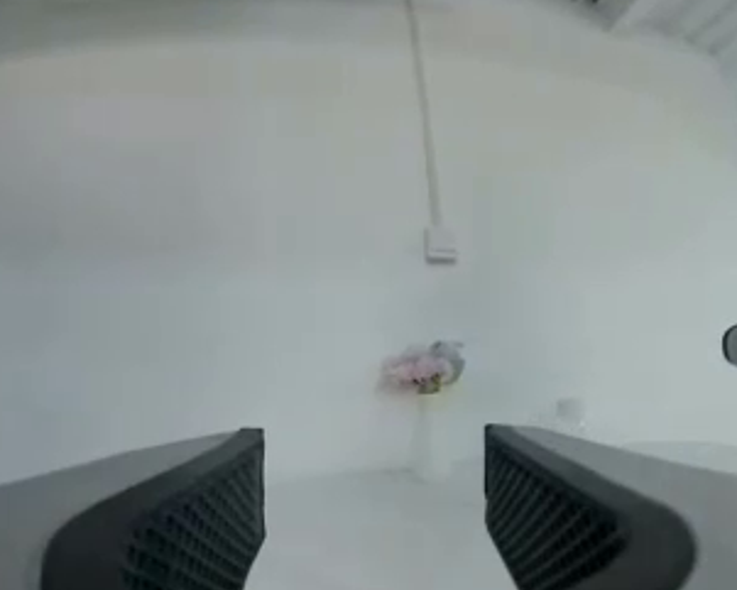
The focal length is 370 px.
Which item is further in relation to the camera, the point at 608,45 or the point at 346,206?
the point at 608,45

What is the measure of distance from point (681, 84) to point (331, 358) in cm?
218.8

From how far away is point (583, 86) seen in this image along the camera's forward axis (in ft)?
4.03

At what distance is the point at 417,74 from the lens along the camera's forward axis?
111.8 cm

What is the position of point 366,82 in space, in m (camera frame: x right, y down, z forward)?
(-0.014, -0.697, 1.087)

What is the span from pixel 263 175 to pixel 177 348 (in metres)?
0.52

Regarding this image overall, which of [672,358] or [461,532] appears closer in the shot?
[461,532]

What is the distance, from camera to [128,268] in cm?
89.9

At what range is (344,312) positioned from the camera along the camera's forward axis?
958mm

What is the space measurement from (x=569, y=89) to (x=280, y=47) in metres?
1.12

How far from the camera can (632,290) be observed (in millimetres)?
1086

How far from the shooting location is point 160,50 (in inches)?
39.87

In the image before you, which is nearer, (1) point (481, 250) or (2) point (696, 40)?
(1) point (481, 250)

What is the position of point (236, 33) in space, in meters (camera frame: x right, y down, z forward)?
(-0.475, -0.895, 1.059)

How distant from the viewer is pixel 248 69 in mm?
1040

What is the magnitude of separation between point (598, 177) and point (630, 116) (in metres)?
0.45

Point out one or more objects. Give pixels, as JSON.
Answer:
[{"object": "tabletop", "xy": [370, 571]}]

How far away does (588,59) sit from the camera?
126.8cm
